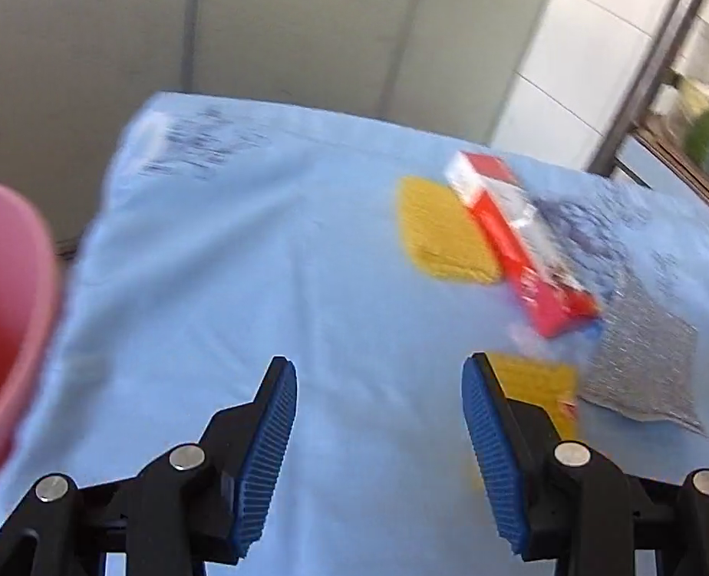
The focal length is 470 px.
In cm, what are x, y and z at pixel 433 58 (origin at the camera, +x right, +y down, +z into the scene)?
(15.4, -45.3, 85.1)

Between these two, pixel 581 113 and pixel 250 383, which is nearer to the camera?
pixel 250 383

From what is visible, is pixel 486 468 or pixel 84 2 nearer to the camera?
pixel 486 468

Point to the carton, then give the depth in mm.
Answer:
(521,251), 266 mm

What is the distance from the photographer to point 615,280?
0.315 metres

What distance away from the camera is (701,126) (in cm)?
39.9

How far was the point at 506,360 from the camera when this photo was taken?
238 mm

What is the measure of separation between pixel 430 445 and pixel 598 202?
26.9cm

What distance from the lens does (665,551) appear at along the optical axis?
62 mm

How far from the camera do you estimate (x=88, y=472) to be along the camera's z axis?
158mm

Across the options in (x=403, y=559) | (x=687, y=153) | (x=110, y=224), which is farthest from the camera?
(x=687, y=153)

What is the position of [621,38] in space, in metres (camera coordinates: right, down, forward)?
(0.544, -0.502, 0.756)

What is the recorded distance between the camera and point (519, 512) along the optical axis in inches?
2.79

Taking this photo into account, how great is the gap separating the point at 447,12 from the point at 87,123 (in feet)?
2.184

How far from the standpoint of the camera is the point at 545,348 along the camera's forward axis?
259mm

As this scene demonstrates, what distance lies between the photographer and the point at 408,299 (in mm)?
262

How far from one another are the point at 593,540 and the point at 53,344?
0.210m

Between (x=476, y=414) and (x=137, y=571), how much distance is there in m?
0.079
